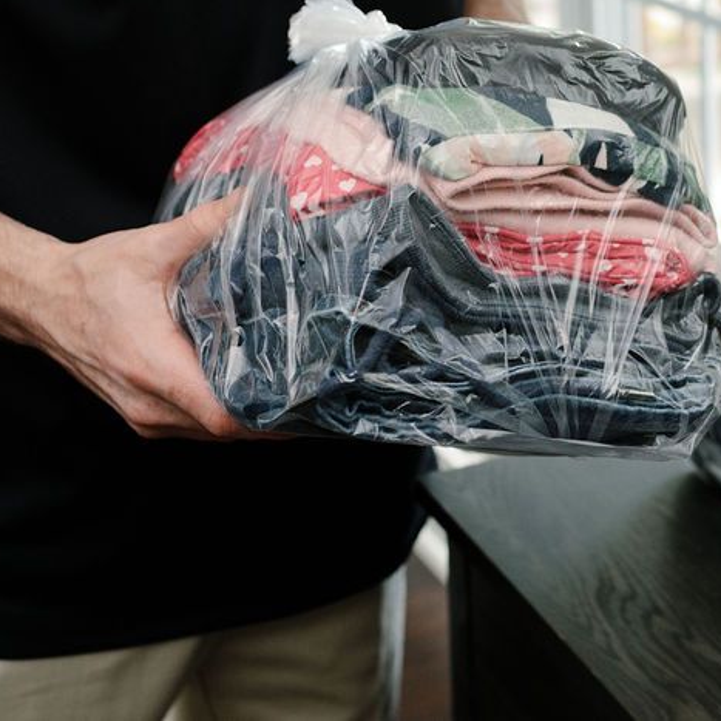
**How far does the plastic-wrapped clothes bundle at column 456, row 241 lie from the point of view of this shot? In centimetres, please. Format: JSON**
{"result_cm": 140.7}

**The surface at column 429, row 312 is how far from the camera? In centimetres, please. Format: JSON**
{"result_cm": 140.9}

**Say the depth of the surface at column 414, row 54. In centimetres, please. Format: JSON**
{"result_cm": 147.4}

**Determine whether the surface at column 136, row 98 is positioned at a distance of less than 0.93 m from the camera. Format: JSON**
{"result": false}

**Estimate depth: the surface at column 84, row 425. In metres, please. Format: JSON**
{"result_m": 1.710}

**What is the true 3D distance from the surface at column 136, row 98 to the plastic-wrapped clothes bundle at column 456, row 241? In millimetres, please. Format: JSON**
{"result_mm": 351}

